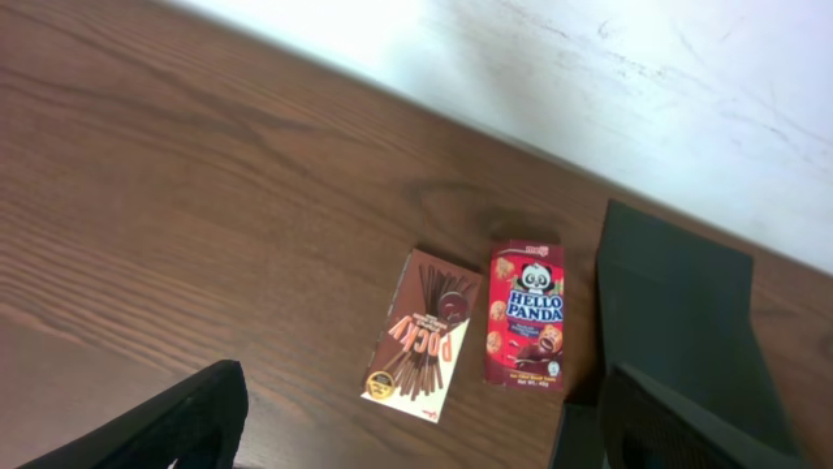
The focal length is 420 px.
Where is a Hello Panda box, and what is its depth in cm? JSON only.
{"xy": [526, 317], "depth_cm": 41.2}
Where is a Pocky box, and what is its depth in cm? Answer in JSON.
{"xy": [422, 335], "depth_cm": 40.6}
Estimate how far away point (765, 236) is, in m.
0.518
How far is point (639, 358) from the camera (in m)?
0.408
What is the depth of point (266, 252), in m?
0.427
